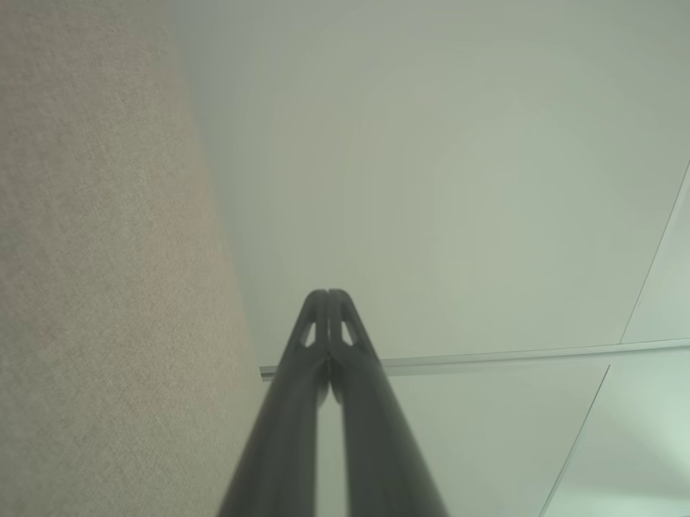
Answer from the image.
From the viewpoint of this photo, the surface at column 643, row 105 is 66.4cm away.
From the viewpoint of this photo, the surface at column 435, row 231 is 79.1cm away.
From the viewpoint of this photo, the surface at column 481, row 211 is 77.0cm away.
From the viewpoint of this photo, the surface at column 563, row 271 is 84.2cm away.
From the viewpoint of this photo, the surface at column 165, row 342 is 25.4cm away.
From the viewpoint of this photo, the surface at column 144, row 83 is 26.9cm away.
